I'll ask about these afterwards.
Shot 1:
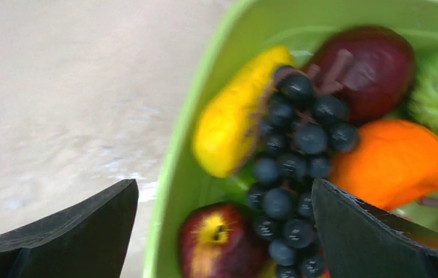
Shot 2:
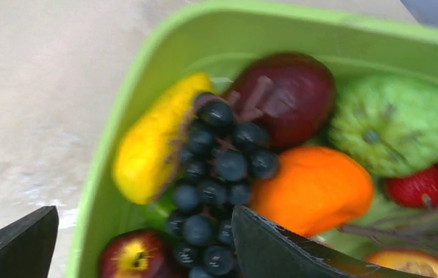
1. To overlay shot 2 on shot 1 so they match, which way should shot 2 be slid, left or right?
right
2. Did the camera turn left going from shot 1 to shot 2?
no
